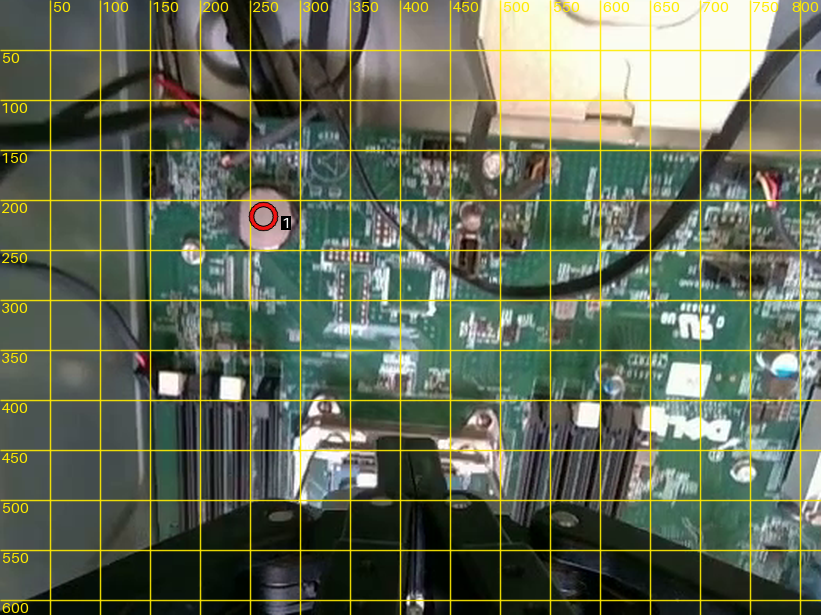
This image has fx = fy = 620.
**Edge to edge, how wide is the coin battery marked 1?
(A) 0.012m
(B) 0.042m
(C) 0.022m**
(C)

